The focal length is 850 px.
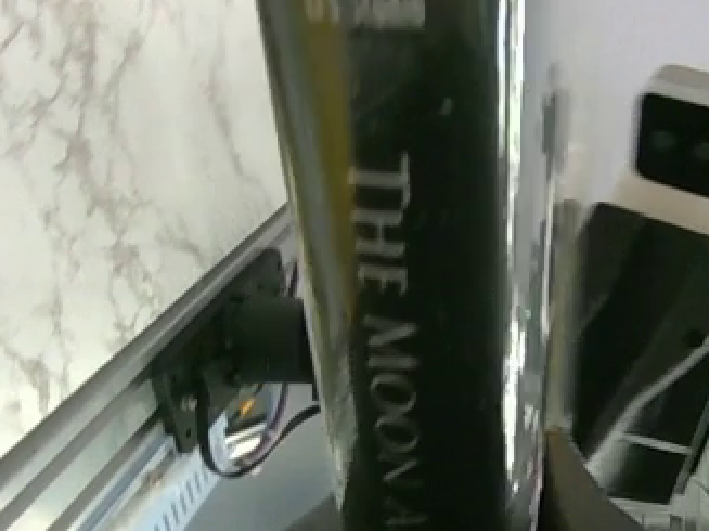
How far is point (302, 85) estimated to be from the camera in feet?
0.207

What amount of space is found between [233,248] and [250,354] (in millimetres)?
87

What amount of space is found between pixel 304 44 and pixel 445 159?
0.013m

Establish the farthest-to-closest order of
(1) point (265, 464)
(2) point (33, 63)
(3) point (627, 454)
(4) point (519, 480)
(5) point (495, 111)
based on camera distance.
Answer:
1. (1) point (265, 464)
2. (2) point (33, 63)
3. (3) point (627, 454)
4. (4) point (519, 480)
5. (5) point (495, 111)

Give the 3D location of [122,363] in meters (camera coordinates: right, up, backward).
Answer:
(-0.134, -0.058, -0.516)

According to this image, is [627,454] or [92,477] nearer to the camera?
[627,454]

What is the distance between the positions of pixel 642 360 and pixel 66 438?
0.318 metres

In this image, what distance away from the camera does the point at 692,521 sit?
1035 mm

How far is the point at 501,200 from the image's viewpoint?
6.5cm

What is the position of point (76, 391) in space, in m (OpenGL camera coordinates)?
(-0.147, -0.068, -0.474)

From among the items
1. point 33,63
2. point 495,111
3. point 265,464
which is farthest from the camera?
point 265,464

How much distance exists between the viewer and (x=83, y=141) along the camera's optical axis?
1.591ft

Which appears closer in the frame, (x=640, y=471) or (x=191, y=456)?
(x=640, y=471)

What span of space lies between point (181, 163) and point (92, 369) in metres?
0.159

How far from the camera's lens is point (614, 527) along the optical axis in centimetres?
8.9

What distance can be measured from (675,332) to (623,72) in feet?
1.803

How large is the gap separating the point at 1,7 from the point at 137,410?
0.232 m

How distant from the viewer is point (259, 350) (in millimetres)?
605

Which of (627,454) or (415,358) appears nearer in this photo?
(415,358)

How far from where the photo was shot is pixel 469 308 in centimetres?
6.8

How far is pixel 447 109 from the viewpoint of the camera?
0.201 ft

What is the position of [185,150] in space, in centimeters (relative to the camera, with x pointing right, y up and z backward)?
(-10.9, 7.5, -58.6)

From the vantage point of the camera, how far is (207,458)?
1.930ft
